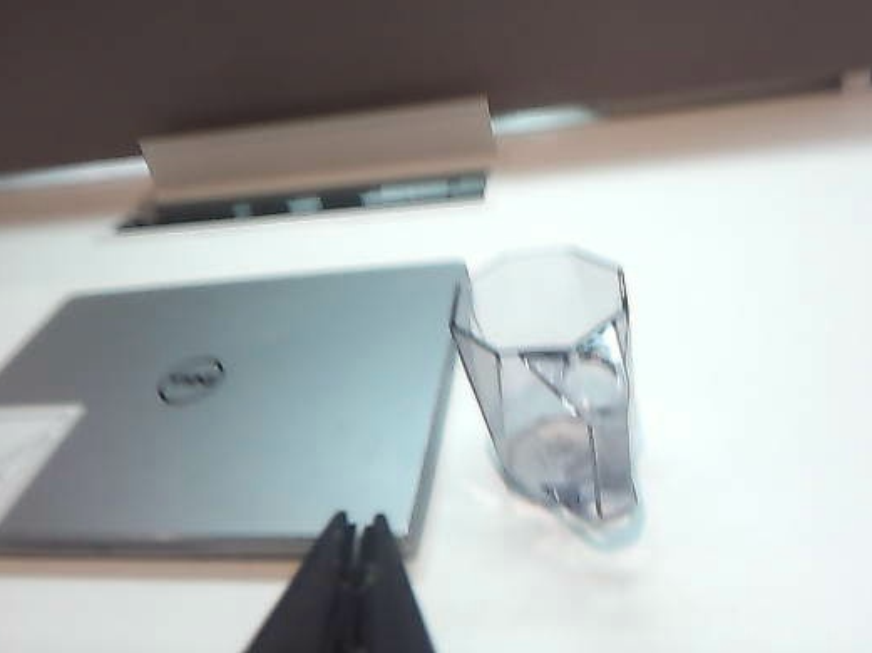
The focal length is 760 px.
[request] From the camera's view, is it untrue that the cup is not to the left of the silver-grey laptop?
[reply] No.
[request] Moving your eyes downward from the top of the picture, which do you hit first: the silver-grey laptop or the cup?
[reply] The cup.
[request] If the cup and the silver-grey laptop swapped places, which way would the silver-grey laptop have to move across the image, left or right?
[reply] Right.
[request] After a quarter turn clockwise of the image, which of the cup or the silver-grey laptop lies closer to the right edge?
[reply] The cup.
